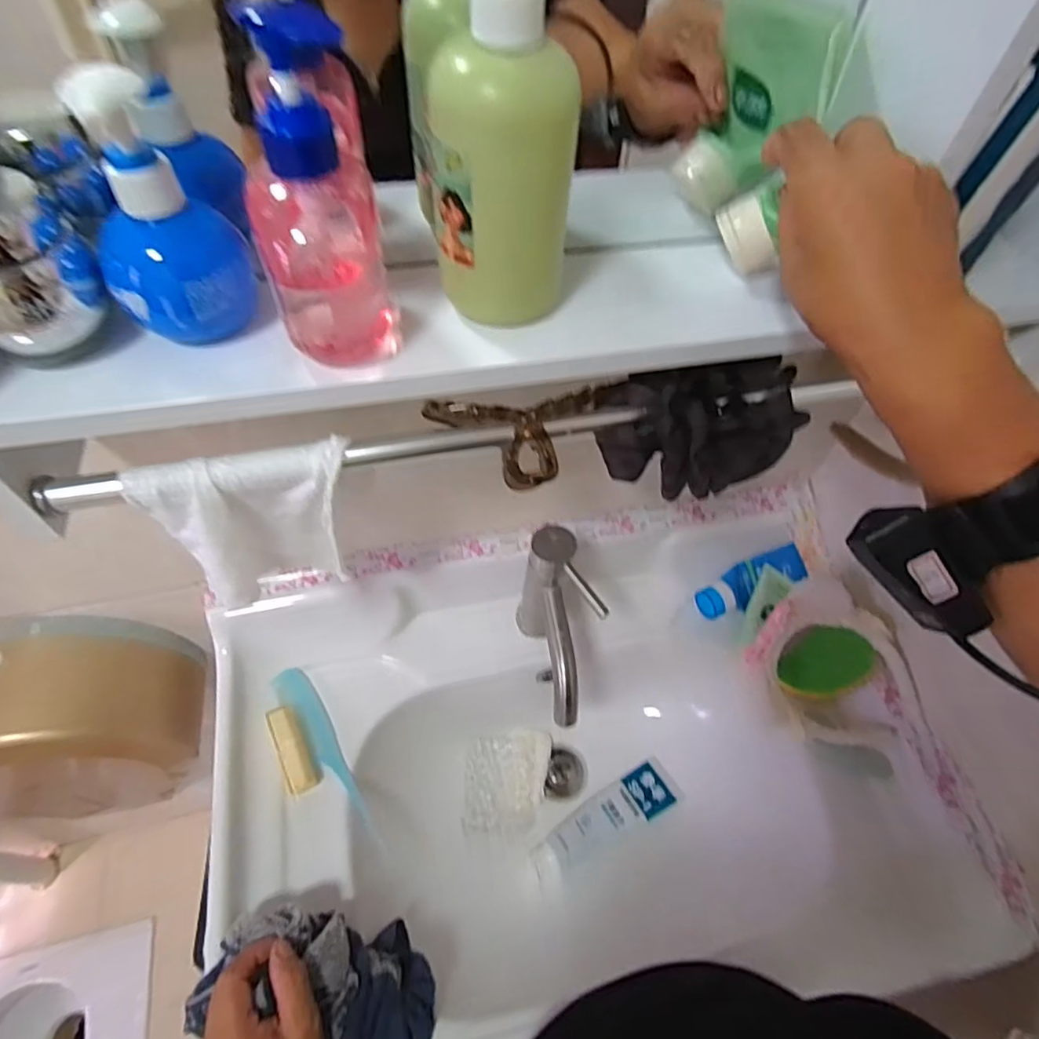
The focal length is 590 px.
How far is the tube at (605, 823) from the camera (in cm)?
68.0
